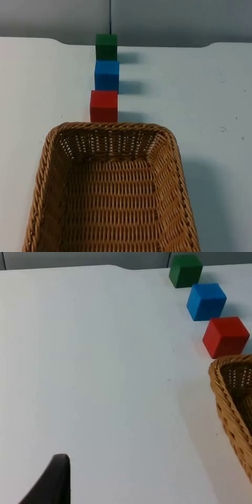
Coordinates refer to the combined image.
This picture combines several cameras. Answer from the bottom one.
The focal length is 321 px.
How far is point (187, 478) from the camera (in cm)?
41.3
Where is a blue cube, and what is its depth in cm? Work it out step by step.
Pixel: (206, 301)
Opposite edges: (187, 302), (225, 302)
Size in pixels = 225 − 187 = 38 px
Actual size ≈ 7.0 cm
Depth = focal length × actual size ÷ size in pixels = 321 × 7.0 ÷ 38 = 59.1 cm
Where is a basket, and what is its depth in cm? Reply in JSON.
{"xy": [231, 404], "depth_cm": 42.2}
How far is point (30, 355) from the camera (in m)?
0.56
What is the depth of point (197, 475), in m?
0.41
